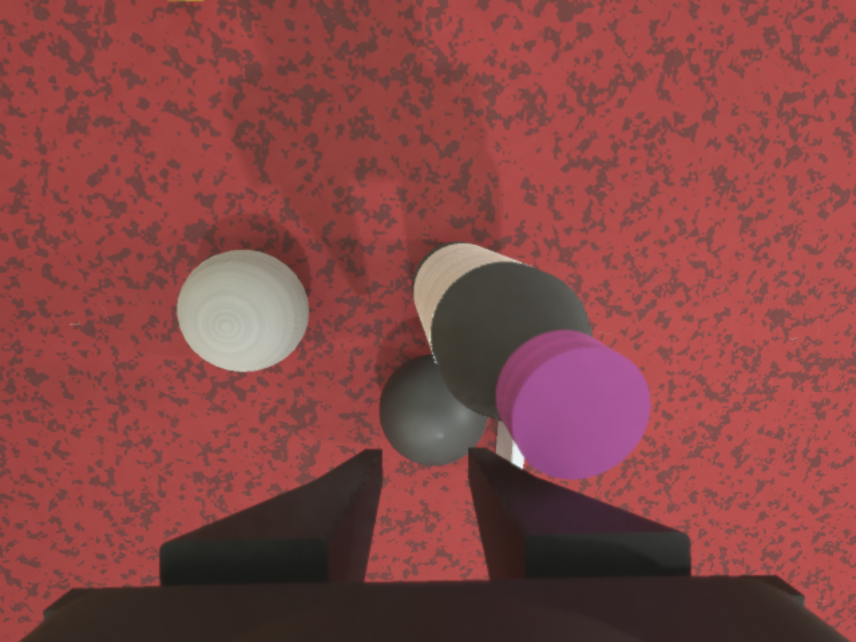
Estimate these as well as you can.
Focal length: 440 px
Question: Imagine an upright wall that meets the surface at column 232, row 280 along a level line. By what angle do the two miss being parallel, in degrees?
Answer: 50°

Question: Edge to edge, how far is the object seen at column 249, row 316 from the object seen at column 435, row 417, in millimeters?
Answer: 48 mm

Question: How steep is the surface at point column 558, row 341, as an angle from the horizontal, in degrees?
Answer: 90°

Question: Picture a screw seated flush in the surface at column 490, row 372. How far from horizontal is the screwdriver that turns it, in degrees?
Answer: 21°

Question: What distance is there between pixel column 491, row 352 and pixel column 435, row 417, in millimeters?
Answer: 98 mm

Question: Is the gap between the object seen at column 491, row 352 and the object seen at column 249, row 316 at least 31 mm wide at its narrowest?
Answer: yep

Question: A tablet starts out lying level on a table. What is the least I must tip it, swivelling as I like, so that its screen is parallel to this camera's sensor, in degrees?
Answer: 15°

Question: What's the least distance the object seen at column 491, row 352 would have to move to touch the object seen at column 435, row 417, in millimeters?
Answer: 8 mm

